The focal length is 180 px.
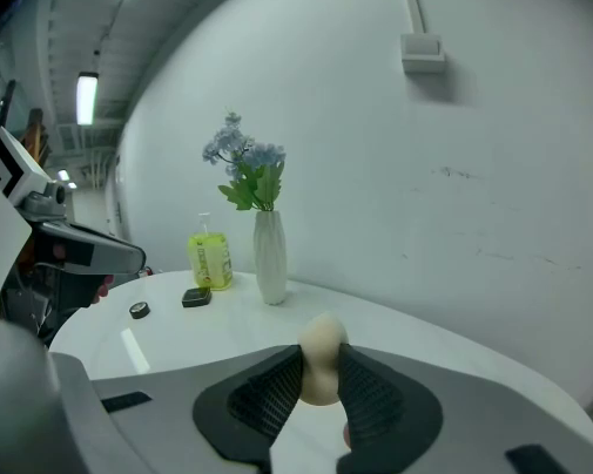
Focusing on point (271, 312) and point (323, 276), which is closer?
point (271, 312)

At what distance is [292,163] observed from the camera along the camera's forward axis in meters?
0.473

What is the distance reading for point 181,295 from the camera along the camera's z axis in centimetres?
44.4

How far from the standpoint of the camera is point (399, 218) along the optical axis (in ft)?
1.130

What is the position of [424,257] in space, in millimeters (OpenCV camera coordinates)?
(274, 39, 322)

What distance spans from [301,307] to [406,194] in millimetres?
345

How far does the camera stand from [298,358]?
3.69 inches

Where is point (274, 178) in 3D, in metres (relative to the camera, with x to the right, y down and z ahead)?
(-0.044, -0.113, 0.343)

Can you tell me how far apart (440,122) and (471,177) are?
0.129 m

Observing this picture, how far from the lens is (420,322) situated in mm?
300

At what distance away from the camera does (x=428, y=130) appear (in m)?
0.282

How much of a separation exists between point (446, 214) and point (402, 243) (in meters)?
0.114

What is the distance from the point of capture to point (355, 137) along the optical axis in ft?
1.219

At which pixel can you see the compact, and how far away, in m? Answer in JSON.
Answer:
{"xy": [196, 297], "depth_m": 0.401}

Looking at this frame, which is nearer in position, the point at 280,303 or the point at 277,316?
the point at 277,316

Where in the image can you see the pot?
(137, 309)

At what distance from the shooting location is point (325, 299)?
416mm

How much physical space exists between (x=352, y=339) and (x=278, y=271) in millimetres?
205

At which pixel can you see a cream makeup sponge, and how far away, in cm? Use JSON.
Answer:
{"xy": [322, 344], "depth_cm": 9.7}

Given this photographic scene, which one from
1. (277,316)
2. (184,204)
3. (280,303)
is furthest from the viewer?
(184,204)
